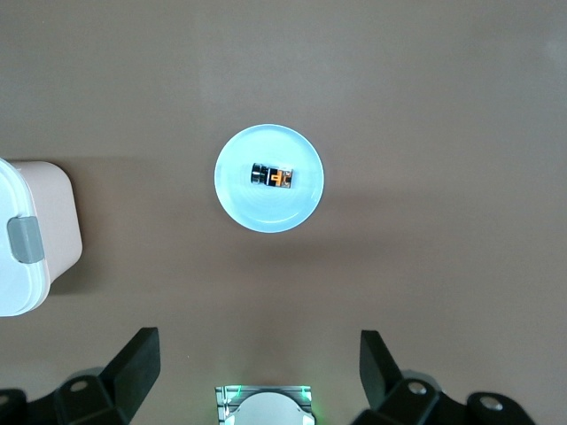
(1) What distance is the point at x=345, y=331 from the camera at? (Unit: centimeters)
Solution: 66.9 cm.
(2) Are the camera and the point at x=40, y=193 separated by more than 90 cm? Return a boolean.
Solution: False
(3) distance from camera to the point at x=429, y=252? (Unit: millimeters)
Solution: 626 mm.
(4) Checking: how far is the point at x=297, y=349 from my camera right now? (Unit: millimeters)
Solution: 681 mm.
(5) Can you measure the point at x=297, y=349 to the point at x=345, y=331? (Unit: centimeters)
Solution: 10.2 cm.
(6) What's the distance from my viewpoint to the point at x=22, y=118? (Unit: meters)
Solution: 0.581 m.
